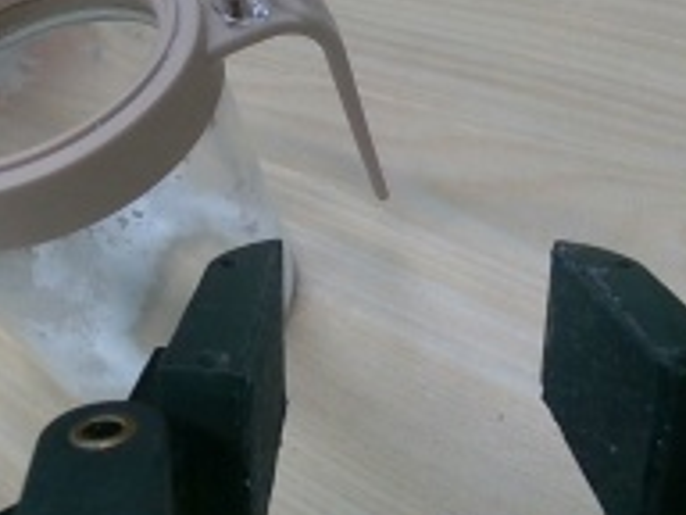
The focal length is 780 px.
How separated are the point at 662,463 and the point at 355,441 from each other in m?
0.129

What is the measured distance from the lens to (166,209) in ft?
0.521

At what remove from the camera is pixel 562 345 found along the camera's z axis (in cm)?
9.8

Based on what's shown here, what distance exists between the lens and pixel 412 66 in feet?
0.921

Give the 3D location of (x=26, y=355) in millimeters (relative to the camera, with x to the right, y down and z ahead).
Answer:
(-94, 29, 232)

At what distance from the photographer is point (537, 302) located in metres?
0.212

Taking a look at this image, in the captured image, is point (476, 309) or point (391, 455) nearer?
point (391, 455)

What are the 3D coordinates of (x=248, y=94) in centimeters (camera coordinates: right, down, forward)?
(-3.5, -6.0, 28.7)

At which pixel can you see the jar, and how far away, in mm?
[76, 148], 141 mm

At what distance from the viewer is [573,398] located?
9.5cm

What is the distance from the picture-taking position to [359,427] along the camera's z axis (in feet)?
0.652

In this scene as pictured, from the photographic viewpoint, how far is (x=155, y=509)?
2.33 inches

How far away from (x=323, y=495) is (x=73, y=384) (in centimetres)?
7.2

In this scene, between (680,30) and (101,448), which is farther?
(680,30)

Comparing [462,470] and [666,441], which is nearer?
[666,441]

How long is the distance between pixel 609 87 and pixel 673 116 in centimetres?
2.4

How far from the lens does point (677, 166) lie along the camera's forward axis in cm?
23.1

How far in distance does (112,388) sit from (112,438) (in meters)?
0.137
